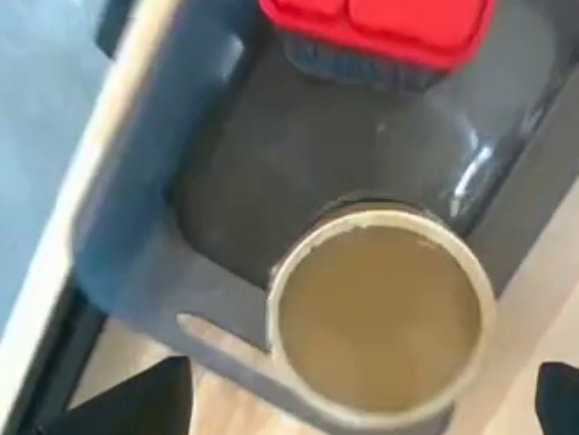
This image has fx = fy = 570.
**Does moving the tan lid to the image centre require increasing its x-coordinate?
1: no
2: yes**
1: no

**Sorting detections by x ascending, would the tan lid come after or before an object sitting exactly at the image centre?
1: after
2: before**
1: after

